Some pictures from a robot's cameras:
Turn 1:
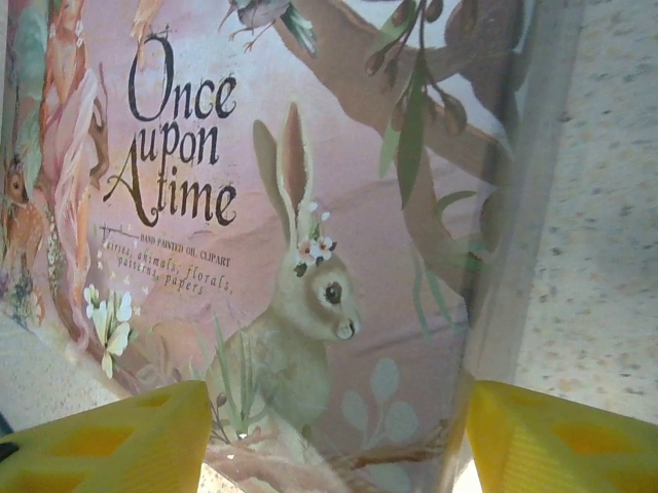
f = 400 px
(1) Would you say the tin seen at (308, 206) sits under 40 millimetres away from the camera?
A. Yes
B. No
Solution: B. No
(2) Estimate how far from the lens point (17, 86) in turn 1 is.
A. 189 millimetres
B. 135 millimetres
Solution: A. 189 millimetres
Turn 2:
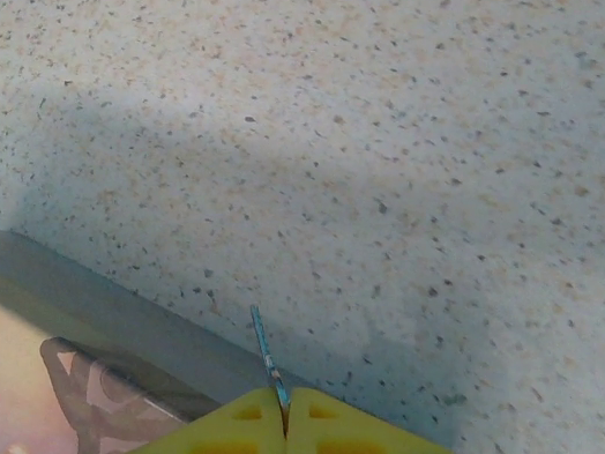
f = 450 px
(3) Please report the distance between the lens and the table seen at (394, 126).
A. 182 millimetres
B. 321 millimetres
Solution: A. 182 millimetres
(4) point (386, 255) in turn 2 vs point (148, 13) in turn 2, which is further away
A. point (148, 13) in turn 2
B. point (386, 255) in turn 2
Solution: A. point (148, 13) in turn 2
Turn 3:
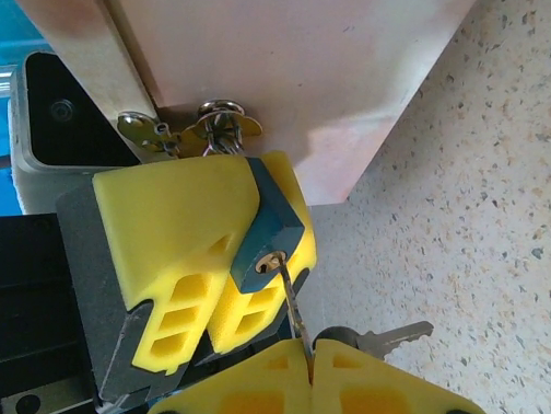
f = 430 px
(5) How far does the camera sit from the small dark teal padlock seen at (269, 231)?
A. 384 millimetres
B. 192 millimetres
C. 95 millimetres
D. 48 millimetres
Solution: C. 95 millimetres
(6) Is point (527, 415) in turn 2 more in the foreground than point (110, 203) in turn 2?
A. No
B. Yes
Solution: B. Yes
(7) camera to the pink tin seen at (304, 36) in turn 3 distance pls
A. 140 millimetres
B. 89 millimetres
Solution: B. 89 millimetres
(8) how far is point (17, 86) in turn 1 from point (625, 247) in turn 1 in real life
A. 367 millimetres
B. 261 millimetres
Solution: B. 261 millimetres
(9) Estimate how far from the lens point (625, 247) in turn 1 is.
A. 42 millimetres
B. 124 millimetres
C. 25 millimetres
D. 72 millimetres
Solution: B. 124 millimetres
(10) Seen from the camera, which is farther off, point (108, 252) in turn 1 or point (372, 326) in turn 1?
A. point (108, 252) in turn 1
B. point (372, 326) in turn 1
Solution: A. point (108, 252) in turn 1
